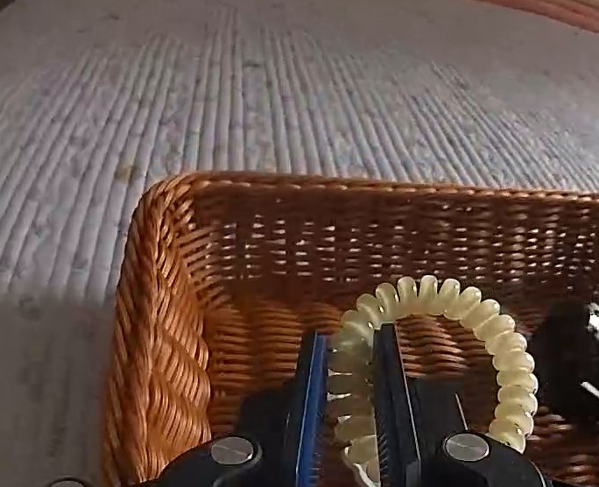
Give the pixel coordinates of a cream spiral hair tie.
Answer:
[467, 335]

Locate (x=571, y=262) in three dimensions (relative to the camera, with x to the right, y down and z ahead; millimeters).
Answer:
(159, 13, 288)

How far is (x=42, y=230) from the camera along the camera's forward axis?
285 mm

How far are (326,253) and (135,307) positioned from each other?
0.11 meters

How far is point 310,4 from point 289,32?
0.14 meters

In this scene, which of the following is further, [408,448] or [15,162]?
[15,162]

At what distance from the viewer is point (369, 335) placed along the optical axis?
0.13 m

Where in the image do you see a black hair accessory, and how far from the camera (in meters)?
[589,365], 0.194 meters

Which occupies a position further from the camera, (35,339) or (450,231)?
(450,231)

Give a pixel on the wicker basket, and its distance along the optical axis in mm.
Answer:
[169, 335], 189 mm

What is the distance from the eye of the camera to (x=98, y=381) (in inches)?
8.70

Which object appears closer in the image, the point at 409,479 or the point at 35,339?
the point at 409,479

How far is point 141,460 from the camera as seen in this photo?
0.14m

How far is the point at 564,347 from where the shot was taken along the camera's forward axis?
8.05 inches

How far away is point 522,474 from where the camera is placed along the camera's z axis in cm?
6.7

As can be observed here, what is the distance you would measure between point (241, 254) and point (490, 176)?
0.24 meters

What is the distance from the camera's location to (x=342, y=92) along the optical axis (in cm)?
48.3

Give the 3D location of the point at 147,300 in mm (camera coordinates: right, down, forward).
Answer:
(-52, 20, 179)

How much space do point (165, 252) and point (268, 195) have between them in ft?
0.19

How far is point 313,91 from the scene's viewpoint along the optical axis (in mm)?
473
